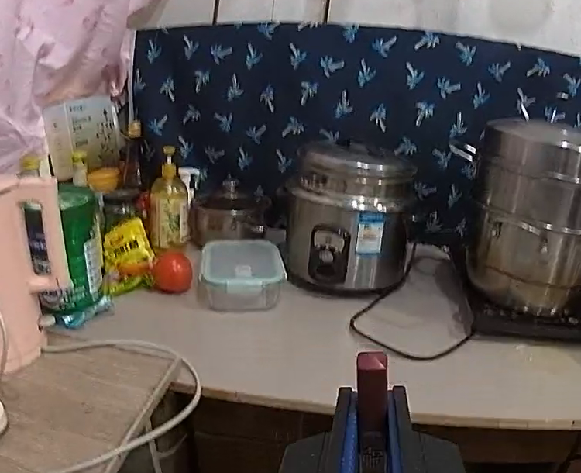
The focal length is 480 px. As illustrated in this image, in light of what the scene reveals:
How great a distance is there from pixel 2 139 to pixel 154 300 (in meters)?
0.418

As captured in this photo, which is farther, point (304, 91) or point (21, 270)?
point (304, 91)

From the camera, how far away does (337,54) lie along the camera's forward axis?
103.1 centimetres

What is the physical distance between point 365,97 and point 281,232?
365 mm

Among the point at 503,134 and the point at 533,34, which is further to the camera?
the point at 533,34

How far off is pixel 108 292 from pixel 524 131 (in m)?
0.793

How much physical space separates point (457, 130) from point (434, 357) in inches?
22.23

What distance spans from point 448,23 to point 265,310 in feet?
2.705

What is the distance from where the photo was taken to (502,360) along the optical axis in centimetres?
70.5

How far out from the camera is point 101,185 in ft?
3.266

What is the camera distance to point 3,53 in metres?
0.681

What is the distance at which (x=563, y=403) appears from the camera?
59.2cm

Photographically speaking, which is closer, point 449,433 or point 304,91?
point 449,433

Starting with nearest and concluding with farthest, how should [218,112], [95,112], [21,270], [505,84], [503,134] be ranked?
1. [21,270]
2. [503,134]
3. [505,84]
4. [95,112]
5. [218,112]

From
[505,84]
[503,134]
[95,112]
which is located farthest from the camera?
[95,112]

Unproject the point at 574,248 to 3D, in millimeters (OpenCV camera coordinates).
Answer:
(472, 14, 697)

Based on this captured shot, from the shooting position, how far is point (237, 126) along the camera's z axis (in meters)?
1.150

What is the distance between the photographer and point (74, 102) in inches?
38.05

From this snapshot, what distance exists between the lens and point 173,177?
101.8cm

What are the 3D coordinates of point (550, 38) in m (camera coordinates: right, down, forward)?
(0.643, -0.531, 1.021)

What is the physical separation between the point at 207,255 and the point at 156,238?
17.8 cm

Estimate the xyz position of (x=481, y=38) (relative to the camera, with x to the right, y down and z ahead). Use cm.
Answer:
(41.4, -46.1, 95.5)

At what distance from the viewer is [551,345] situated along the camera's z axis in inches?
29.49
